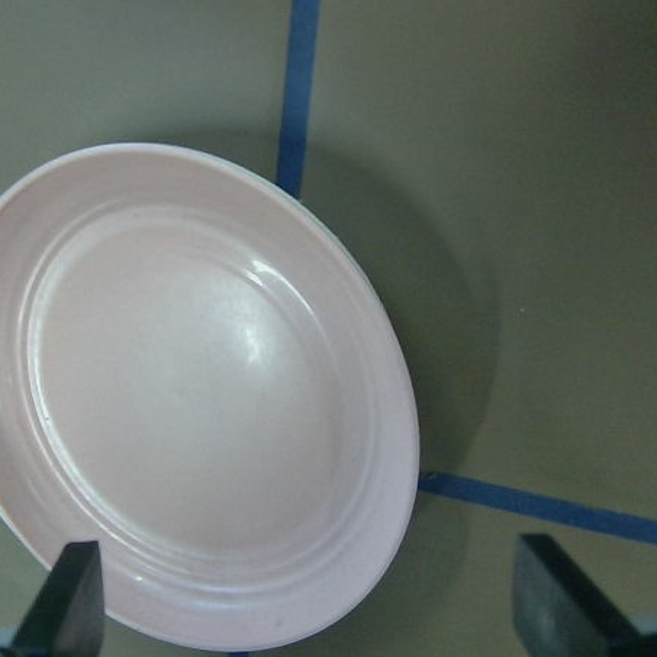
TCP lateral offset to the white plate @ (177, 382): Left: 0.044 m.
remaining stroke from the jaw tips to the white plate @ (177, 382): 0.122 m.
